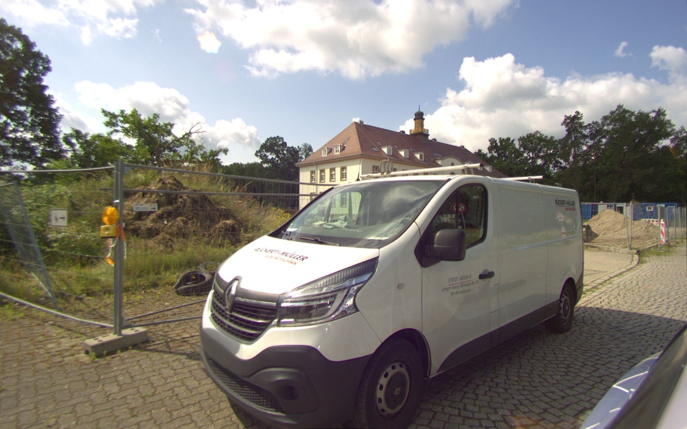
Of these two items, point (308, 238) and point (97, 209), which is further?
point (97, 209)

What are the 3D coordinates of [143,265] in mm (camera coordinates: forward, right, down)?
(6953, -3820, 1036)

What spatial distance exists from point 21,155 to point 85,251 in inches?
1990

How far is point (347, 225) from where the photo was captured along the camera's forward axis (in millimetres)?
3372

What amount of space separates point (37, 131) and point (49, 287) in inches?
2049

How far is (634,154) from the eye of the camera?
68.4 m

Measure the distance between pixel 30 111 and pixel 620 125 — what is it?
9982 centimetres

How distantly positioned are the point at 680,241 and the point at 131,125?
220 feet

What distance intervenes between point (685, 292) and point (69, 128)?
183 feet

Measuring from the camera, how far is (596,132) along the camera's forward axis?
77.8 m

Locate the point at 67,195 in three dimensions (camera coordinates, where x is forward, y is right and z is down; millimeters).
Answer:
(9386, -7173, -377)

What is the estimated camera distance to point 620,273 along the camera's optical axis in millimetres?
9417

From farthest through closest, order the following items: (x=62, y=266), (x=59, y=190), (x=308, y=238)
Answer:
(x=59, y=190) > (x=62, y=266) > (x=308, y=238)

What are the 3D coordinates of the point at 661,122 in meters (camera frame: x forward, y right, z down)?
(67.44, 61.23, -16.00)

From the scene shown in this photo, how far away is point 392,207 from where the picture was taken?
447 centimetres

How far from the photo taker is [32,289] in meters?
5.63

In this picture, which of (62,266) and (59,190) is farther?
(59,190)

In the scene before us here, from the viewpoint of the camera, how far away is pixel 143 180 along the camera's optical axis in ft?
36.5

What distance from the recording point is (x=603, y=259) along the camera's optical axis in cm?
1201

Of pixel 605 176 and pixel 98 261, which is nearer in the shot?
pixel 98 261

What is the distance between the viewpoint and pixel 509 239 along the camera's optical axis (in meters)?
3.53

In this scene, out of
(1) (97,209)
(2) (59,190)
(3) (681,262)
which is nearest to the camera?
(1) (97,209)

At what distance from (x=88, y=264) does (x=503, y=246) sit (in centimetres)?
813
